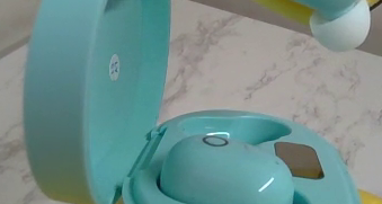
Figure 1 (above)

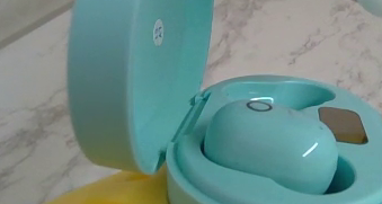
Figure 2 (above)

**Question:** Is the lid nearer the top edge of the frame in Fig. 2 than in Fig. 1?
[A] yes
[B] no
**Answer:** [A] yes

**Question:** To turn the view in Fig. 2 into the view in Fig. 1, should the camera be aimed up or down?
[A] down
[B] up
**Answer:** [B] up

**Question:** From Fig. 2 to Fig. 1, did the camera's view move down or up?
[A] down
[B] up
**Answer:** [B] up

